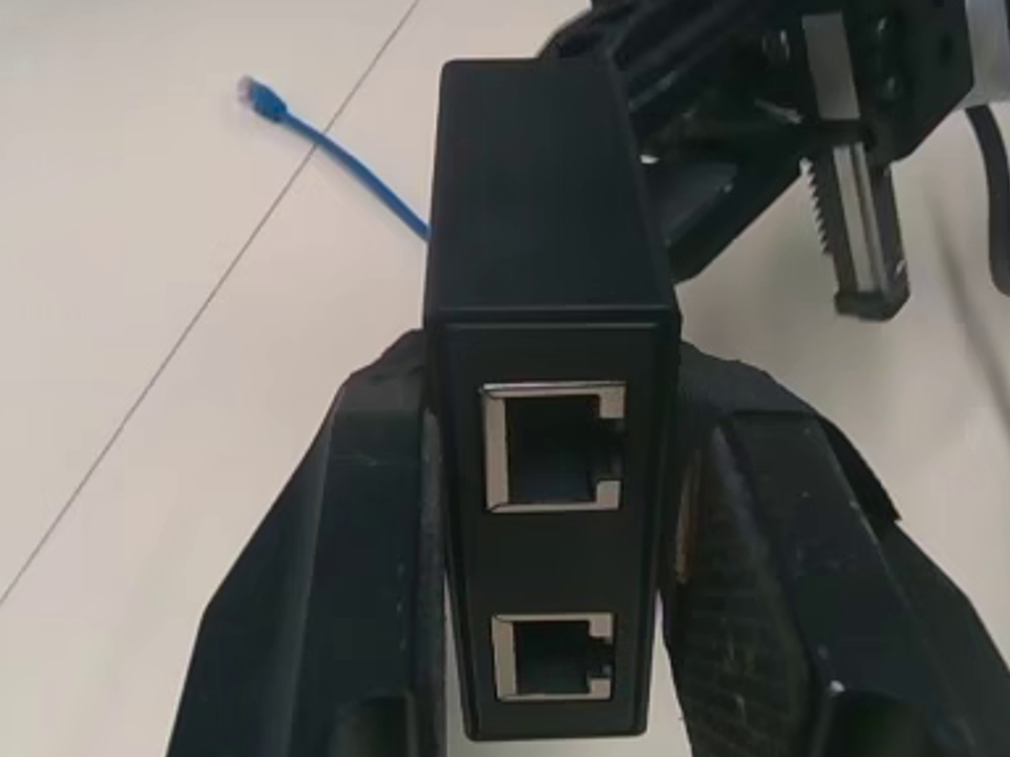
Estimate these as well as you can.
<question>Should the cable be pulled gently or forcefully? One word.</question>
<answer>Gently</answer>
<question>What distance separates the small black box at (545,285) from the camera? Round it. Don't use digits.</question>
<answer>eight centimetres</answer>
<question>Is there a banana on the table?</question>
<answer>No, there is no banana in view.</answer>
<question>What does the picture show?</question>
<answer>A gripper holds a black box with two network-style ports above a pale surface, with a blue cable behind it.</answer>
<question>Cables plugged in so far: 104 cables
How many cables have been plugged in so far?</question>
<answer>104 cables</answer>
